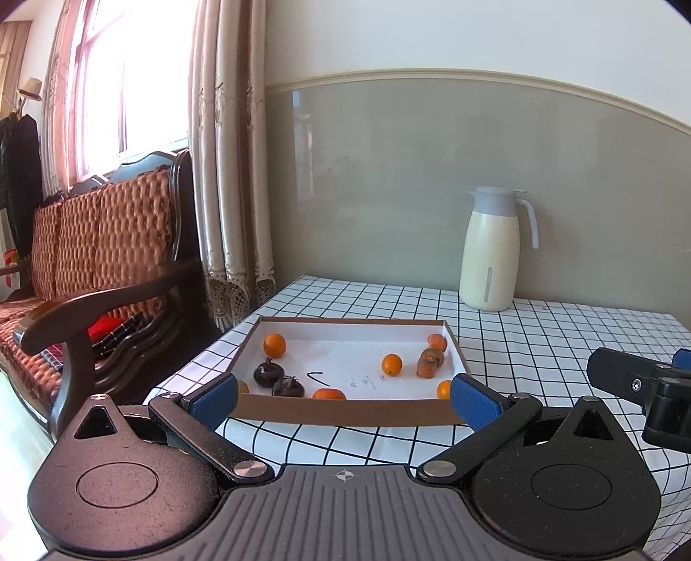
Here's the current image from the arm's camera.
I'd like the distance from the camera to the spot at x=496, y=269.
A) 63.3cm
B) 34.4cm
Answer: A) 63.3cm
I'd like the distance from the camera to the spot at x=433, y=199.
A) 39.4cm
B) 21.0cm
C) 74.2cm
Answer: C) 74.2cm
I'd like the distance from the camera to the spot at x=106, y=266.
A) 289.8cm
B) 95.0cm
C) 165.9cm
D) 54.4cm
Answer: B) 95.0cm
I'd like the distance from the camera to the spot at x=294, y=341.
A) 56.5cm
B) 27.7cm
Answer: A) 56.5cm
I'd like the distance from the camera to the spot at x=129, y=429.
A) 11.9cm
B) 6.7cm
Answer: B) 6.7cm
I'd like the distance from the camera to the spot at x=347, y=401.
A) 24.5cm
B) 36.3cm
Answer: B) 36.3cm
